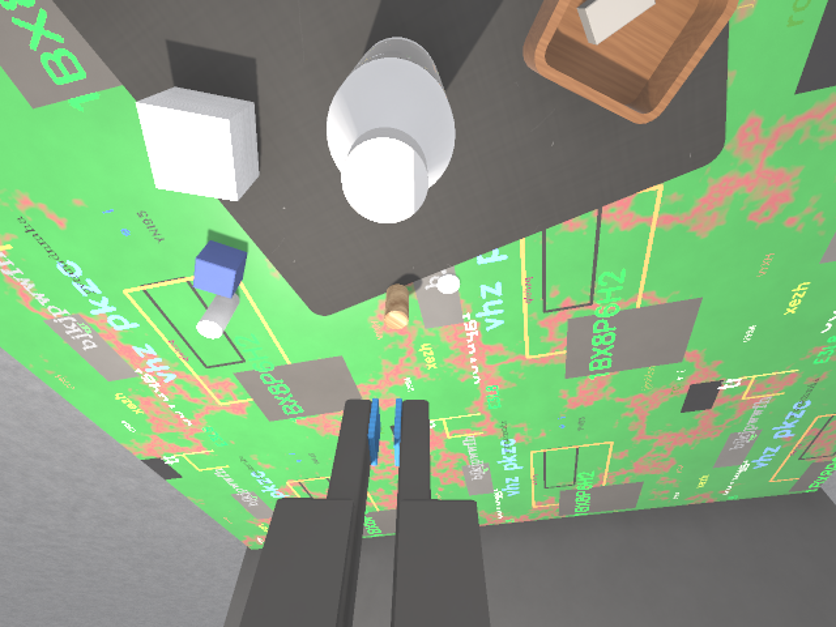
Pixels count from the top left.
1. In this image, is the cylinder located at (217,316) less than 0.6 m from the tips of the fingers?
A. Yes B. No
A.
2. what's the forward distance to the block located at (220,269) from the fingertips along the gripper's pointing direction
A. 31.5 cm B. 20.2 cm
B.
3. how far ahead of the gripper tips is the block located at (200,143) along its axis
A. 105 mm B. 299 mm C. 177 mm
C.
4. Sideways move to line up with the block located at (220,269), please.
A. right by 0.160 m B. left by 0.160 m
B.
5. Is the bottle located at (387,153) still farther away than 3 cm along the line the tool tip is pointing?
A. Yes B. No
A.
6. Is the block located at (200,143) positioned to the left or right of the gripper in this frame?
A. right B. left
B.
